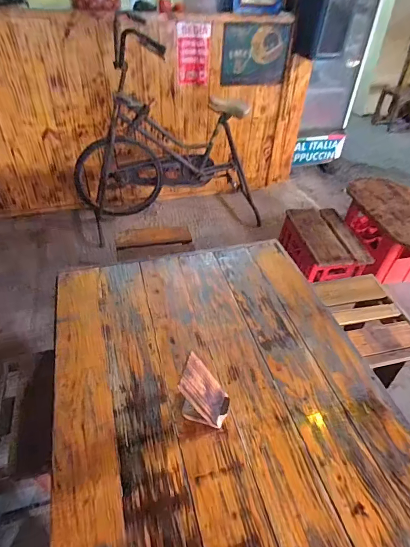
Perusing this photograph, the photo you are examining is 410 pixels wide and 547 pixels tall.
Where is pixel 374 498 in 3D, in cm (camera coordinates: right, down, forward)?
(29.7, 39.4, 60.9)

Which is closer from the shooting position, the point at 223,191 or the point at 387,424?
the point at 387,424

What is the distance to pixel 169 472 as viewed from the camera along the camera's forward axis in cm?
63.4

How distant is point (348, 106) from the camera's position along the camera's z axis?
8.318 ft

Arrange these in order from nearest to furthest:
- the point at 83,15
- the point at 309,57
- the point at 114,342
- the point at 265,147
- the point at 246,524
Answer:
the point at 246,524
the point at 114,342
the point at 83,15
the point at 309,57
the point at 265,147

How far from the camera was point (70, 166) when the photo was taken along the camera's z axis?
202.1 centimetres

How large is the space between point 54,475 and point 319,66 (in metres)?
2.600

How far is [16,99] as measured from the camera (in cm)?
179.8

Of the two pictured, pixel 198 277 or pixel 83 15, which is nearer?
pixel 198 277

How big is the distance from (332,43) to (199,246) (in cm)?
128.2

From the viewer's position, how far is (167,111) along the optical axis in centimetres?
198.2

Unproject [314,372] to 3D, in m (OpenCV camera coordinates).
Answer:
(0.247, 0.225, 0.788)

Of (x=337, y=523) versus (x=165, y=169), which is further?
(x=165, y=169)

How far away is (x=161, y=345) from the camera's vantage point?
32.87 inches

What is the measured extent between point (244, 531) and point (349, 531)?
0.571 ft

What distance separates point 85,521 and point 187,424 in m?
0.229

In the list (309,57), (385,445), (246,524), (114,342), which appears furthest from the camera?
(309,57)

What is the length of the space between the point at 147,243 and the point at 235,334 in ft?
2.096

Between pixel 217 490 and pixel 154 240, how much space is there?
93.2cm

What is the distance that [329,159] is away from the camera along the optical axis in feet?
8.729

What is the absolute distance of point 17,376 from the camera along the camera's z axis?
0.932m

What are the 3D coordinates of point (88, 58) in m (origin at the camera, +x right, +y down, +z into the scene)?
(-0.590, -1.093, 1.766)

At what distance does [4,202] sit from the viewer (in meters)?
2.069
